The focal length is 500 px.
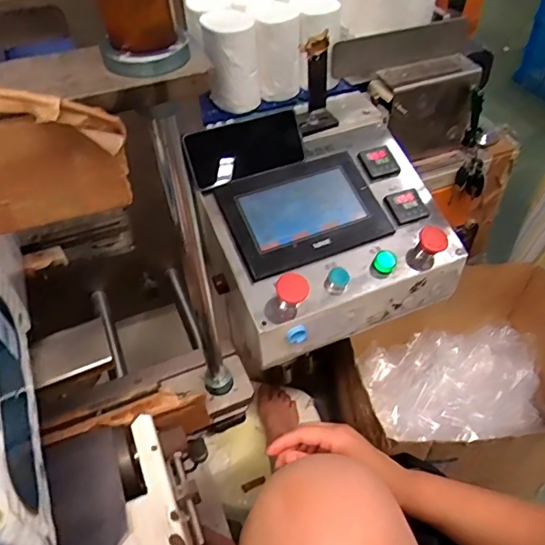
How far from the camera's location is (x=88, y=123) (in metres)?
0.287

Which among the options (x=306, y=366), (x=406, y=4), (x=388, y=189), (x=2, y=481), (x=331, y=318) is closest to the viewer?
(x=2, y=481)

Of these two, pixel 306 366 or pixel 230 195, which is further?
pixel 306 366

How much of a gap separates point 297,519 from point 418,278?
1.255ft

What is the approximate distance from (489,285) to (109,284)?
850mm

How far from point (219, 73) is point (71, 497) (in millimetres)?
585

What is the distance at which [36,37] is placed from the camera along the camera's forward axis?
1.632ft

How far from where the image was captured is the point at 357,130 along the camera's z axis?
0.756 metres

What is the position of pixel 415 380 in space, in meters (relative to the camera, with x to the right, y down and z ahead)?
(0.340, 0.256, 1.167)

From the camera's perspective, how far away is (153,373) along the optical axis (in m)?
0.652

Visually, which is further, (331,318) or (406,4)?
(406,4)

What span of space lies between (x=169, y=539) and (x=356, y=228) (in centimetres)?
42.8

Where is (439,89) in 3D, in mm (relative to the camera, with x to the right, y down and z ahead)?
(278, -304, 820)

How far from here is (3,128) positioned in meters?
0.282

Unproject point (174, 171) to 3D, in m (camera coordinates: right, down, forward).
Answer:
(-0.073, -0.076, 0.382)

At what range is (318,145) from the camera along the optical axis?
73.4cm

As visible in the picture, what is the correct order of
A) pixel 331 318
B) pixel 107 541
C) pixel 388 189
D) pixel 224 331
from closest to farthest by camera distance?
pixel 107 541 < pixel 331 318 < pixel 388 189 < pixel 224 331

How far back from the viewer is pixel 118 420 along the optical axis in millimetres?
527

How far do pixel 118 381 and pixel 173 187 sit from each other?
0.355m

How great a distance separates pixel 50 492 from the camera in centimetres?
41.8

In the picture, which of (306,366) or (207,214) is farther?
(306,366)

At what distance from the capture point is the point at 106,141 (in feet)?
0.961

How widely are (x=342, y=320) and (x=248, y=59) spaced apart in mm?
403
